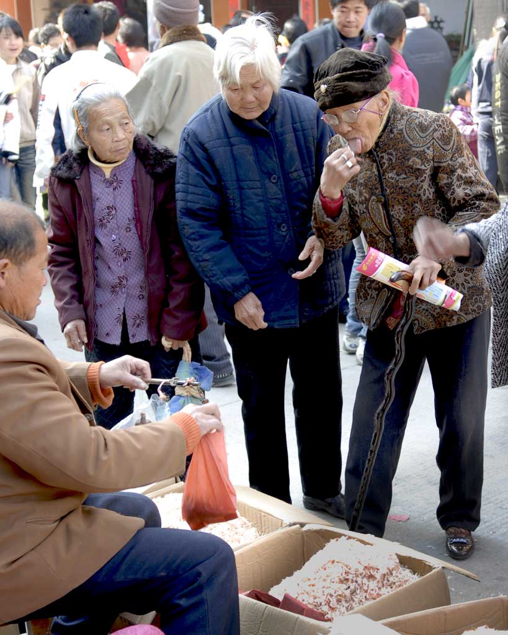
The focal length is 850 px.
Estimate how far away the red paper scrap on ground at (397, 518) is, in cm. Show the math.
Edges: (388, 517), (409, 519)
Actual span ≈ 8.5 cm
Span in the image = sqrt((409 - 388)^2 + (519 - 517)^2) = 21 px
Depth = focal length * actual span / span in the image = 850 * 8.5 / 21 = 344.0 cm
